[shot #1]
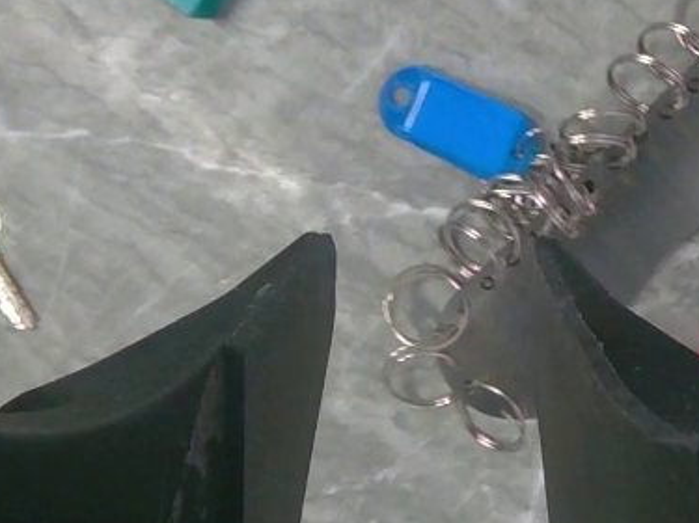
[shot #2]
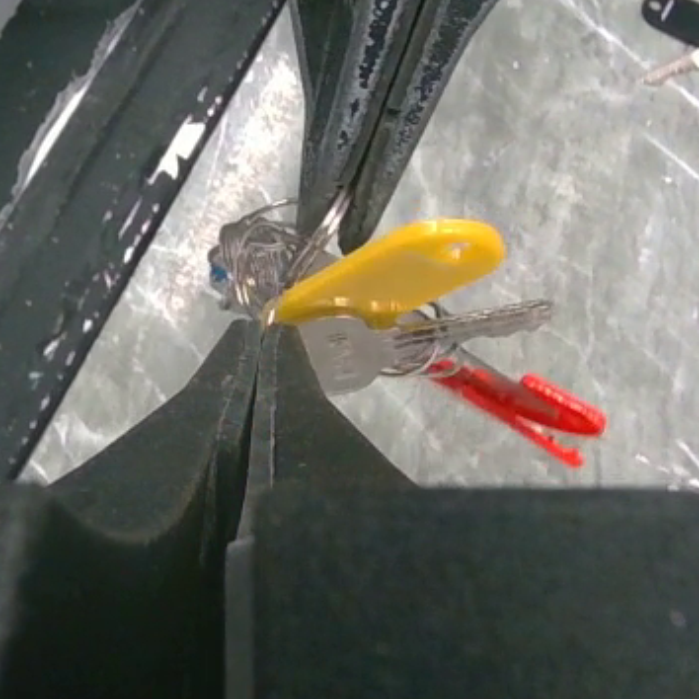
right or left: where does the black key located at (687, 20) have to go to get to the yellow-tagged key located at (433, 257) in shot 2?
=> left
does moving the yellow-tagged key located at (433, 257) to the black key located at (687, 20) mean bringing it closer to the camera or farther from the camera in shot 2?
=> farther
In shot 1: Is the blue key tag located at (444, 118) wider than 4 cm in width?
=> no
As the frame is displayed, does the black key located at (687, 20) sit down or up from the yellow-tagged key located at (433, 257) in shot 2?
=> up
